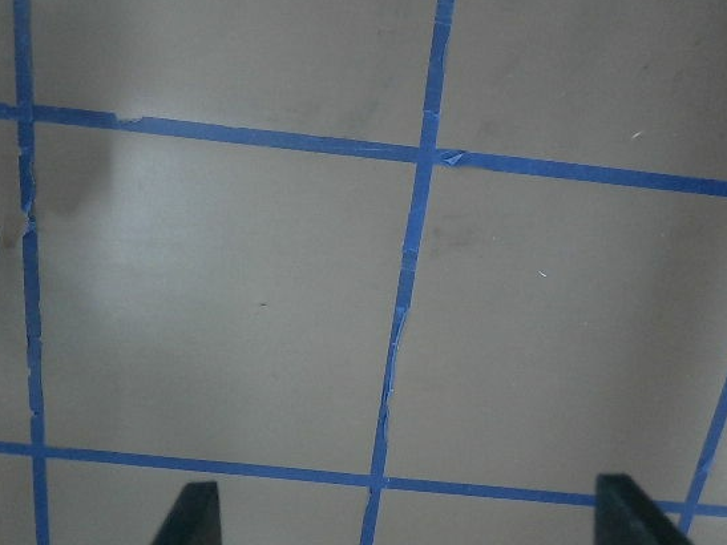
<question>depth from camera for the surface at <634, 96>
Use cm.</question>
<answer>37.1 cm</answer>
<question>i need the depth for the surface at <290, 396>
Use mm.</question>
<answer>427 mm</answer>
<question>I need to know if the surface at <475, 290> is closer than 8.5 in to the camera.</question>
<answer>No</answer>
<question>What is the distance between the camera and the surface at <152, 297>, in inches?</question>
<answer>15.9 in</answer>
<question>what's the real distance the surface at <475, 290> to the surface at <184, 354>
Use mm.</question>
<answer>199 mm</answer>
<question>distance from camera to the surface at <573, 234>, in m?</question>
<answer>0.396 m</answer>
